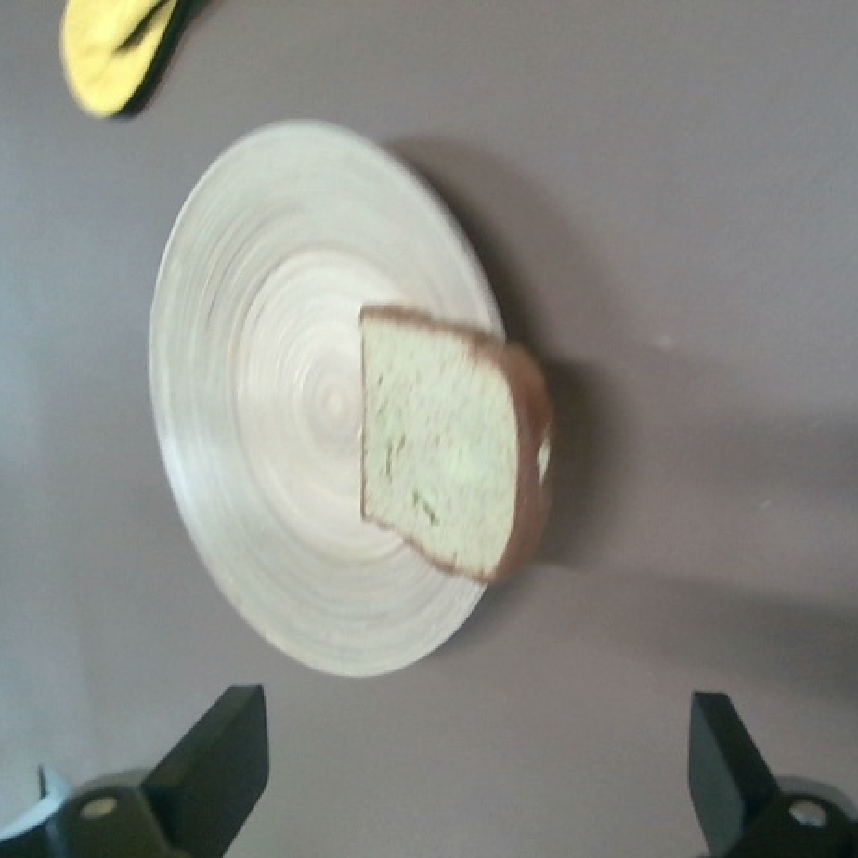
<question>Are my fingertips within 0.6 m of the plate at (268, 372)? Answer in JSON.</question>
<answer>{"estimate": true}</answer>
